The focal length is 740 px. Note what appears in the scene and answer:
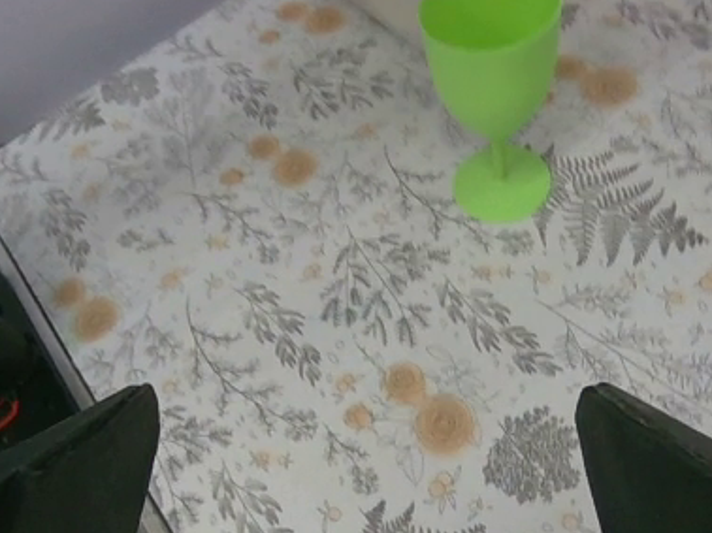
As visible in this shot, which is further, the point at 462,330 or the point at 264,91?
the point at 264,91

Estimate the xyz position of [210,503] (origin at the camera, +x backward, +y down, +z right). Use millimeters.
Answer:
(-480, 156, -96)

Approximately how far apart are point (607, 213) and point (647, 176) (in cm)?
4.5

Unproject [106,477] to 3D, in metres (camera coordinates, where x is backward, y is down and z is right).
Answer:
(-0.119, 0.034, -0.041)

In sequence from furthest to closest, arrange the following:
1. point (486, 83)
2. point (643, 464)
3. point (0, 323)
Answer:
point (0, 323), point (486, 83), point (643, 464)

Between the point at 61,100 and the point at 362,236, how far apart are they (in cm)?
42.1

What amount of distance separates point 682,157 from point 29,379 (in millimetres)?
517

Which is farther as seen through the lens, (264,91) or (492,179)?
(264,91)

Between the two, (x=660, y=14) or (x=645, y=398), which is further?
(x=660, y=14)

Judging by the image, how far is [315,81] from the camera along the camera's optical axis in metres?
0.68

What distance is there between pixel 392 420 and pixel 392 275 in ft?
0.37

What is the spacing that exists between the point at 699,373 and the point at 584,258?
111mm

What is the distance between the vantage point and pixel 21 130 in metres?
0.80

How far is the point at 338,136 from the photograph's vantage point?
635 mm

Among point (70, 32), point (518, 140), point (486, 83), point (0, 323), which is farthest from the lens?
point (70, 32)

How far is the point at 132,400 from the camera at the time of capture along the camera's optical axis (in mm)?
134

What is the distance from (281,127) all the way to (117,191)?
0.15 m

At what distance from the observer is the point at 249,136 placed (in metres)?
0.66

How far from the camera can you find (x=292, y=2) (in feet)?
2.46

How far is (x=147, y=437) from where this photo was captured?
0.14m

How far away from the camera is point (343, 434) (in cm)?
48.6

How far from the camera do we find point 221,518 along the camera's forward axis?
1.550 feet

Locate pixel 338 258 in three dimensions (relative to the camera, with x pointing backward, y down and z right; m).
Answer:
(-0.565, -0.005, -0.013)
